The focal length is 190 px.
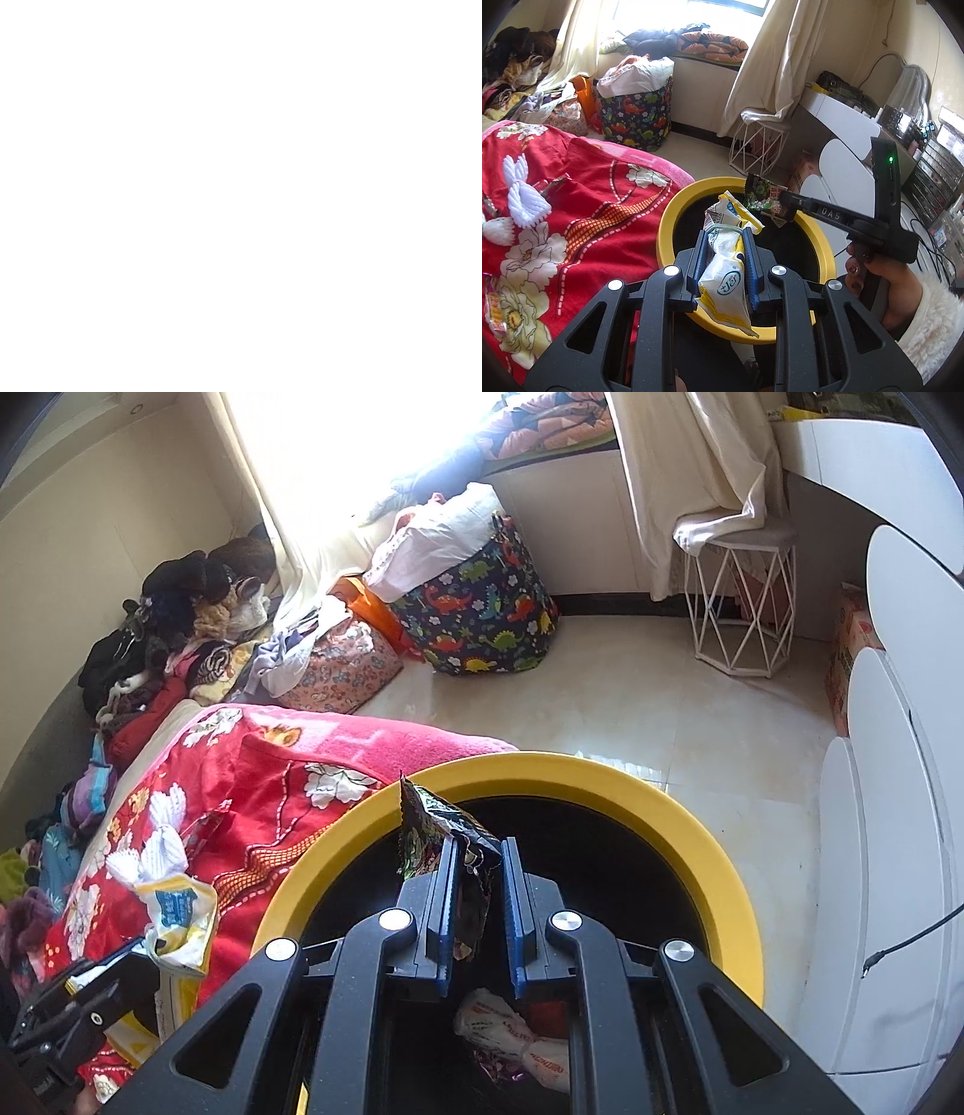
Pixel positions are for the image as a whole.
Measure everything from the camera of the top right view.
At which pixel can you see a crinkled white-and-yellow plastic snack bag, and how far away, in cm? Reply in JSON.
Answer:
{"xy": [727, 271], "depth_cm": 8.4}

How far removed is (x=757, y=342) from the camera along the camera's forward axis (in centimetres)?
13.6

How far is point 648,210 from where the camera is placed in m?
0.247

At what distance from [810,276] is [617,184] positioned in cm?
34.2

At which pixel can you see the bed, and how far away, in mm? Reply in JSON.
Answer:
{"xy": [572, 193], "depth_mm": 205}

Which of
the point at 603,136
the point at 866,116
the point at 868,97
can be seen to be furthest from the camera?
the point at 603,136

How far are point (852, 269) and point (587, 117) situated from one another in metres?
1.759

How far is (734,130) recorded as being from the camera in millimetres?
1310

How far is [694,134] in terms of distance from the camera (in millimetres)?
1488

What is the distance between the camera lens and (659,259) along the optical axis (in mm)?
178

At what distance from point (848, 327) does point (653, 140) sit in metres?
1.298

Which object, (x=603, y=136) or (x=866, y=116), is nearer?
(x=866, y=116)

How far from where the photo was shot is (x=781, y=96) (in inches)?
39.63

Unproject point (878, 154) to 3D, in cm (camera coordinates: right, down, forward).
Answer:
(14.5, -3.5, 12.4)

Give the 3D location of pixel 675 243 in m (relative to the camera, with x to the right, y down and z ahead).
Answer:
(-0.059, 0.063, 0.218)

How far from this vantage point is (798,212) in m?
0.323

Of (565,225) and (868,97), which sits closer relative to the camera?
(565,225)

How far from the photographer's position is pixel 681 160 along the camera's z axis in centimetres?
124.0

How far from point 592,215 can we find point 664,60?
1.209 m
